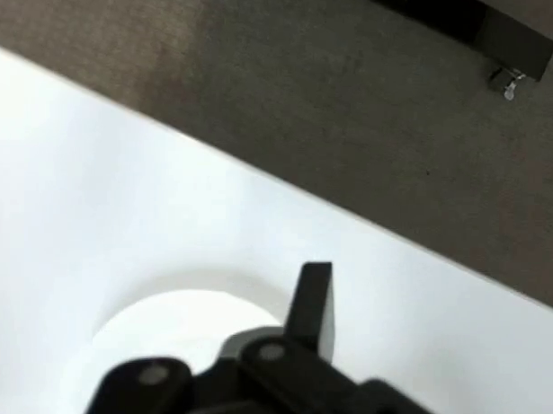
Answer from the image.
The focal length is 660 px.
Farther one, the spot at pixel (371, 92) or the spot at pixel (115, 209)?
The spot at pixel (371, 92)

Estimate the camera's range to the spot at pixel (520, 213).
Approximately 1197 mm

What's the distance to the spot at pixel (328, 196) from the camera position?
Approximately 1229 mm

In the actual world, the spot at pixel (204, 283) is how far from the spot at pixel (114, 23)?
Approximately 879 mm

Can you measure the spot at pixel (371, 92) to the spot at pixel (535, 97)?
Approximately 307 mm

Please compute the straight-line distance between the spot at pixel (328, 196) and the spot at pixel (115, 209).
Approximately 769 mm

What depth would a depth sensor at the camera report for the spot at pixel (535, 97)?
Approximately 1174 mm

Which object lies further away from the lens, the spot at pixel (204, 283) or the spot at pixel (114, 23)?
The spot at pixel (114, 23)

